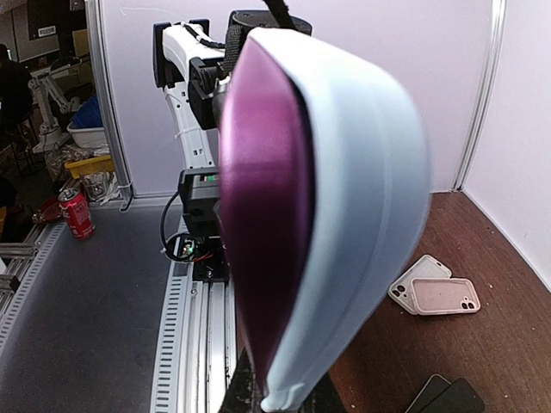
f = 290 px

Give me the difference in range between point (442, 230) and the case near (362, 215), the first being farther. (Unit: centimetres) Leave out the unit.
60.7
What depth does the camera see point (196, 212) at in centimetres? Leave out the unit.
15.6
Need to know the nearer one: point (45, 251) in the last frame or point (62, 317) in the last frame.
point (62, 317) in the last frame
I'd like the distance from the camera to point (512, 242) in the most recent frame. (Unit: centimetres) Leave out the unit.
62.2
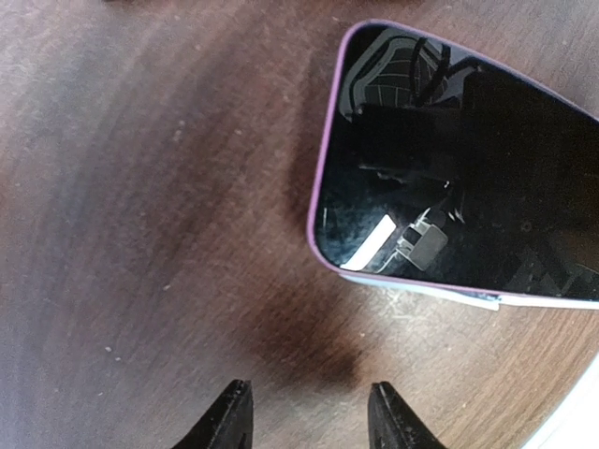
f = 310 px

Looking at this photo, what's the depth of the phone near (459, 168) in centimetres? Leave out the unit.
8.3
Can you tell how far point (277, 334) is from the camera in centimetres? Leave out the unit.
10.6
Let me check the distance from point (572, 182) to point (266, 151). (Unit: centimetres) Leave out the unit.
11.1
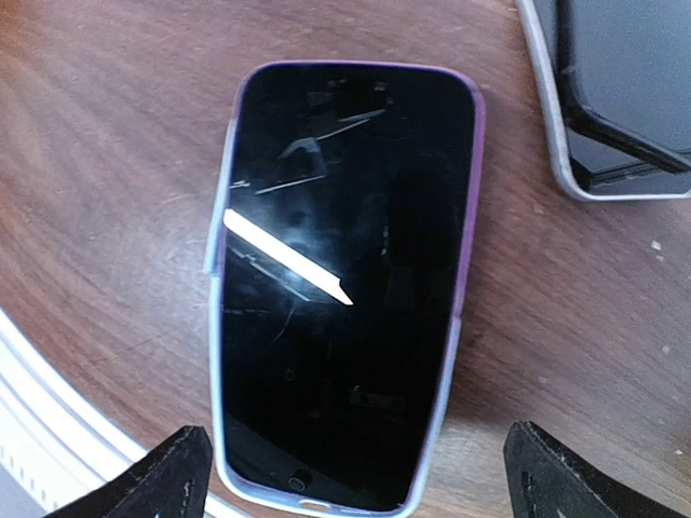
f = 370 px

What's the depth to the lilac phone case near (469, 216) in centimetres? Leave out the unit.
9.4
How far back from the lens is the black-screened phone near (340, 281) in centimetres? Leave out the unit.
10.2
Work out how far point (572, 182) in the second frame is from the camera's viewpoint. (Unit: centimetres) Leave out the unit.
8.7
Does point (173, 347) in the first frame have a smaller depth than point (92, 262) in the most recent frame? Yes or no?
no
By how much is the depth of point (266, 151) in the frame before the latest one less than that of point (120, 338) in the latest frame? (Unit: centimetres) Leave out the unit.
3.0
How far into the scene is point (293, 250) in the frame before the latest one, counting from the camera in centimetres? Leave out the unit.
10.2
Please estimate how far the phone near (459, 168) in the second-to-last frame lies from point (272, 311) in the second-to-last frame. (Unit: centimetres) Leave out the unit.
7.5
